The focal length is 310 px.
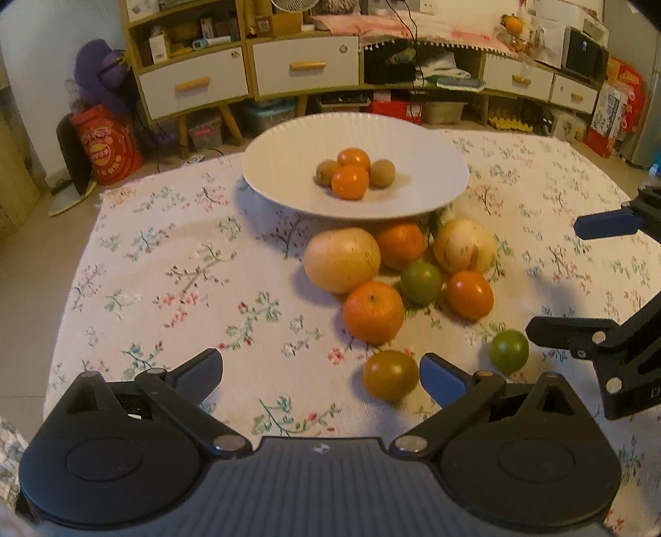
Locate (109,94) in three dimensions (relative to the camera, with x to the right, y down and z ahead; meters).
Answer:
(-0.756, -0.674, 0.747)

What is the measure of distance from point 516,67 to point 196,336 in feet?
4.952

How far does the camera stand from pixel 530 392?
0.072 m

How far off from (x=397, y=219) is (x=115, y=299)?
231 mm

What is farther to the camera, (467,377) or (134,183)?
(134,183)

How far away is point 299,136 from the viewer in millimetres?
310

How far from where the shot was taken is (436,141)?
28.8 cm

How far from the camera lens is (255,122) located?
1.033m

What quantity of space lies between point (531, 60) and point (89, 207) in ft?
6.486

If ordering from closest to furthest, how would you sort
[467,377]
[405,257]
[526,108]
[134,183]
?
[467,377], [405,257], [134,183], [526,108]

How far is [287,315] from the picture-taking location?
0.204 metres

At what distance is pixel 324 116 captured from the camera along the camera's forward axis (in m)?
0.324

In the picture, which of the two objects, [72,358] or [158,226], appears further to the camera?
[158,226]

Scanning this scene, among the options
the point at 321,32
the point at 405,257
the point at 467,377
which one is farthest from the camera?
the point at 321,32

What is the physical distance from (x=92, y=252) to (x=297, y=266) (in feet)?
0.723

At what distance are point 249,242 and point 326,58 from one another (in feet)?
3.060

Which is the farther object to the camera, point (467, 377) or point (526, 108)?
point (526, 108)

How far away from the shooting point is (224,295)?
0.216m

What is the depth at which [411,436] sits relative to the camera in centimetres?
6.1

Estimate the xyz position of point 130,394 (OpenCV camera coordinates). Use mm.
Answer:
(-58, 34, 77)

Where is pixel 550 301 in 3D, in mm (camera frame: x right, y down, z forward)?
(180, 15, 192)

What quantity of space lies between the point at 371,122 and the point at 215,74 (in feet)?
2.607

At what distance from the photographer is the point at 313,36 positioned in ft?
2.513
